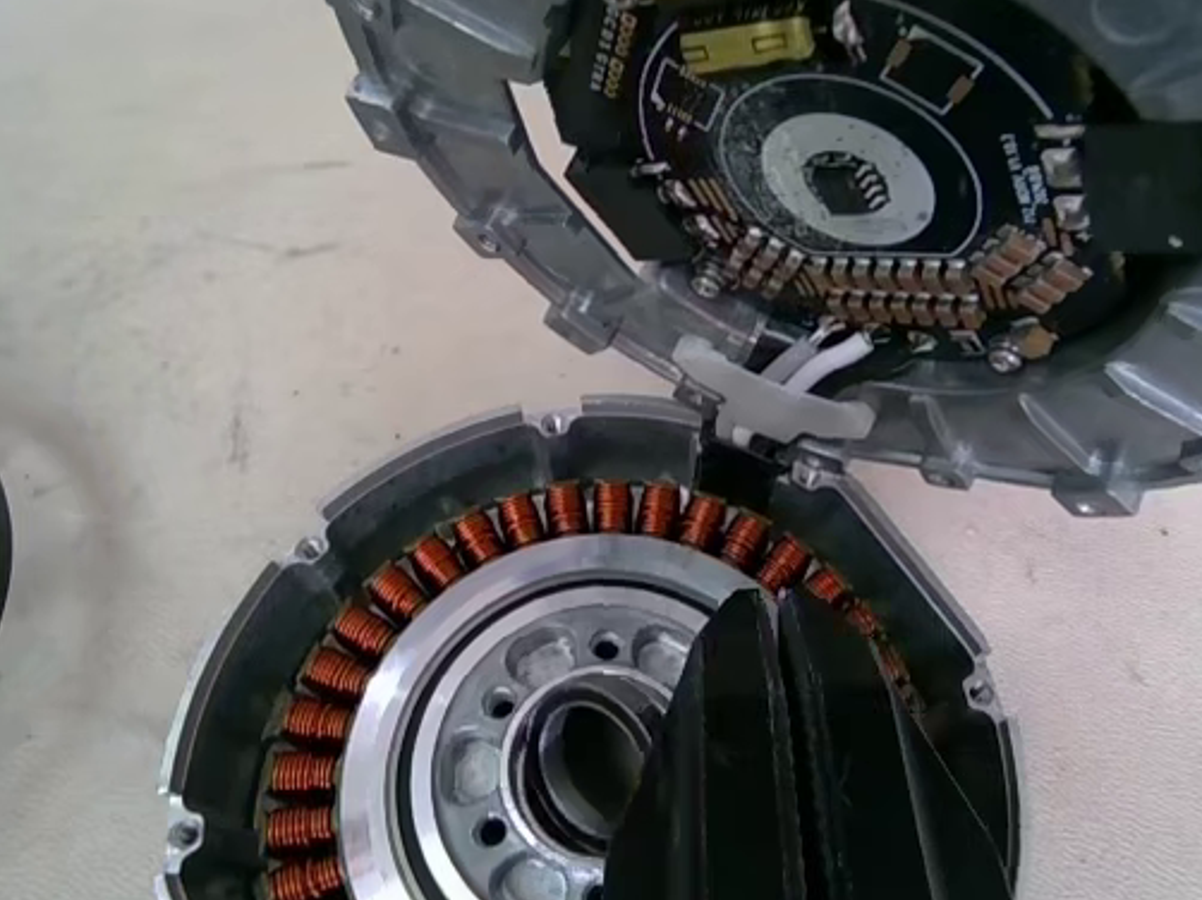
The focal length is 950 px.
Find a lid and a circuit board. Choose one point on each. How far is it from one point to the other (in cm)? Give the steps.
Lid: at (963, 197), depth: about 7.4 cm
Circuit board: at (848, 135), depth: about 7.3 cm
Gap across the image: about 1.0 cm
Depth gap = 7.4 - 7.3 = 0.1 cm
Distance = sqrt(gap across the image^2 + depth gap^2) = sqrt(1.0^2 + 0.1^2) = 1.0 cm
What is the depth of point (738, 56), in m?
0.068
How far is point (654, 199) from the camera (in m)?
0.090
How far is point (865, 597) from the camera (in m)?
0.117
